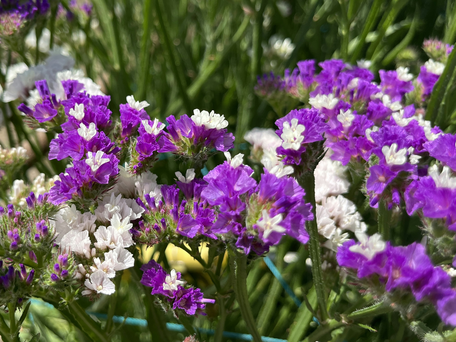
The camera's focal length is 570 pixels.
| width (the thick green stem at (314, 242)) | 0.006 meters |
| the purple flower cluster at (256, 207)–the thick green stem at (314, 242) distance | 0.060 meters |
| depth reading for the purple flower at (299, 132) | 0.316 meters |
